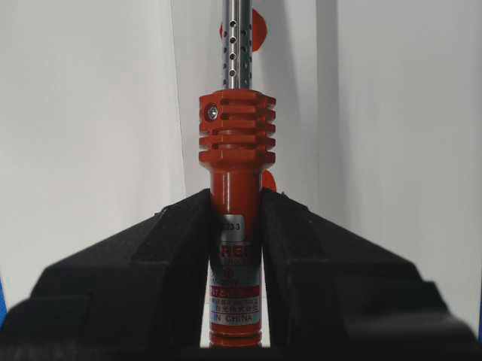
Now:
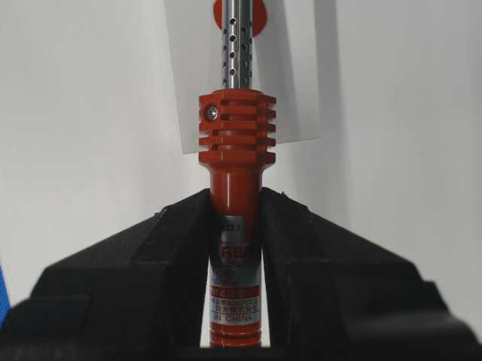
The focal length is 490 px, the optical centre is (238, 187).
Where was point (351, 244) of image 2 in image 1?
on the gripper
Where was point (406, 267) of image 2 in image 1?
on the gripper
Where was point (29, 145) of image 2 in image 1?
hidden
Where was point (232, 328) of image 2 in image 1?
moved
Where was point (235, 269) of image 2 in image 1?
moved
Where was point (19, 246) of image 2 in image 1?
out of view
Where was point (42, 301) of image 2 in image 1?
on the gripper
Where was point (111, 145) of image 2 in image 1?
hidden
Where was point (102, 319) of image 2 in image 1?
on the gripper
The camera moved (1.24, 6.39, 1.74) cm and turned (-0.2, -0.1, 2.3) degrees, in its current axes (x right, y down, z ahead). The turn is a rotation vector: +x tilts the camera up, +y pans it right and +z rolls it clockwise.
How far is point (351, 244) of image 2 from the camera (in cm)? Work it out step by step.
In image 1: it moves with the camera, so can't triangulate
Depth by eye ≈ 9.5 cm
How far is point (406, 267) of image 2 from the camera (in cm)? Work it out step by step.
In image 1: it moves with the camera, so can't triangulate
Depth by eye ≈ 8.1 cm
